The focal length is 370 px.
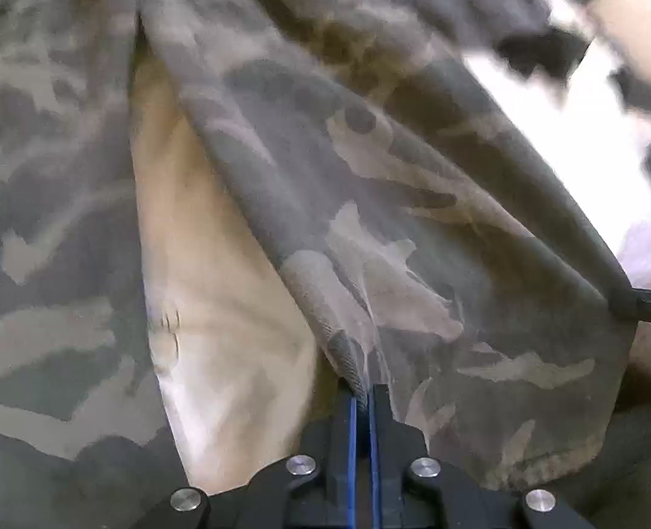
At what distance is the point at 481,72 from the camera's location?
0.369m

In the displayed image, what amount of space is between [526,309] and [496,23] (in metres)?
0.426

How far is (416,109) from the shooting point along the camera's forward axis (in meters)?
0.221

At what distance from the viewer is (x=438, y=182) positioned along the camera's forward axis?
0.676 feet

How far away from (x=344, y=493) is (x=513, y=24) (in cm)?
56.9

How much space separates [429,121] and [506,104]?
0.633ft

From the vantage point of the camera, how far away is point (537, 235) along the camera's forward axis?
20.2 centimetres

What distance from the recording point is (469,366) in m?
0.169

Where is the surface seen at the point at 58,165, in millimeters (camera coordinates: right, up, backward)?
(-151, 60, -164)

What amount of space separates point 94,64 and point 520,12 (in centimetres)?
55.1

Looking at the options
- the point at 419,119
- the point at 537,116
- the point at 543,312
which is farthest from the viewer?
the point at 537,116

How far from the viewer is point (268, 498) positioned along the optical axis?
6.2 centimetres

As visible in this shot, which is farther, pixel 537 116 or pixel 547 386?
pixel 537 116

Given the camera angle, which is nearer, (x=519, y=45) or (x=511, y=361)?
(x=511, y=361)

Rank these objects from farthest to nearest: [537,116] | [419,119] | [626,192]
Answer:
[626,192] → [537,116] → [419,119]

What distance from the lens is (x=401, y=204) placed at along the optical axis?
197 millimetres

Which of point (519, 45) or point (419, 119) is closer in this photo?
point (419, 119)

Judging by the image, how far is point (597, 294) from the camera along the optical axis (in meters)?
0.187

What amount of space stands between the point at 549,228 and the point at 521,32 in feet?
1.270

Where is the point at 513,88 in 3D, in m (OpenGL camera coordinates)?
(0.219, 0.220, -0.371)

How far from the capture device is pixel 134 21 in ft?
0.688

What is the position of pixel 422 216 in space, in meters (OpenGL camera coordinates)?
(0.052, 0.027, -0.195)

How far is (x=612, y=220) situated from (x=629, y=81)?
0.546 metres
